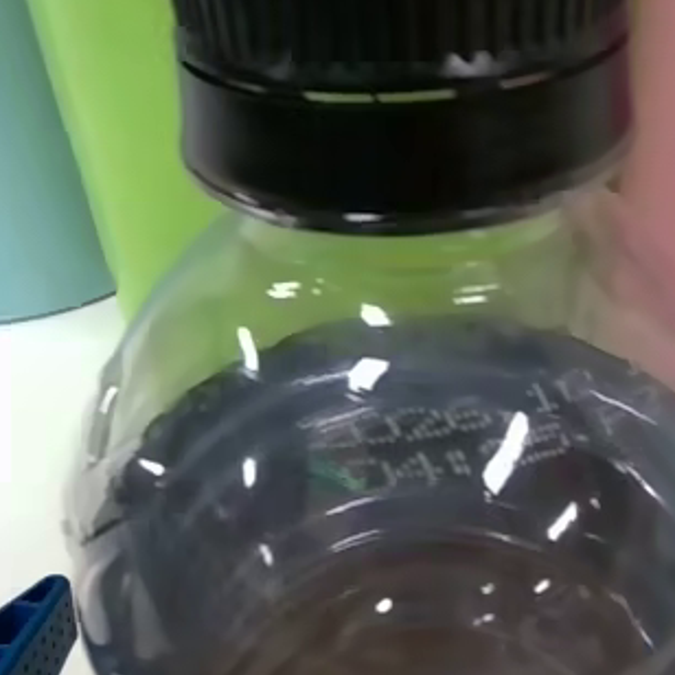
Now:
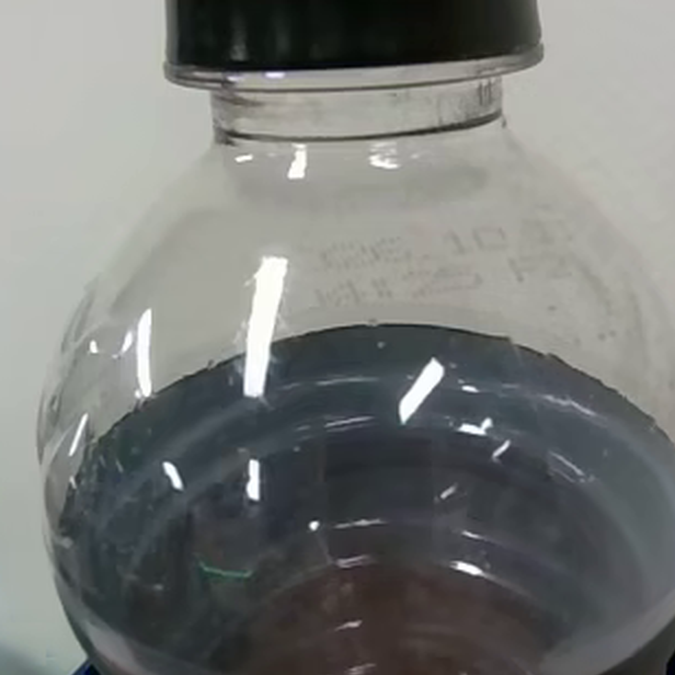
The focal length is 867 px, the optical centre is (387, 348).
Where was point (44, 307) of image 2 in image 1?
out of view
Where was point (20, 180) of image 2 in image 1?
out of view
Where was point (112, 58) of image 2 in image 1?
out of view
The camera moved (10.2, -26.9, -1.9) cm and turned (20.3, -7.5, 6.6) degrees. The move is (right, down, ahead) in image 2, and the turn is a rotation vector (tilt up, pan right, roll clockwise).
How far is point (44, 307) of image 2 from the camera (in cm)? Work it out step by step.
In image 1: out of view, so can't triangulate
Depth: about 33.3 cm
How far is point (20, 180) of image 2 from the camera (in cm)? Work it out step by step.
In image 1: out of view, so can't triangulate
Depth: about 31.2 cm
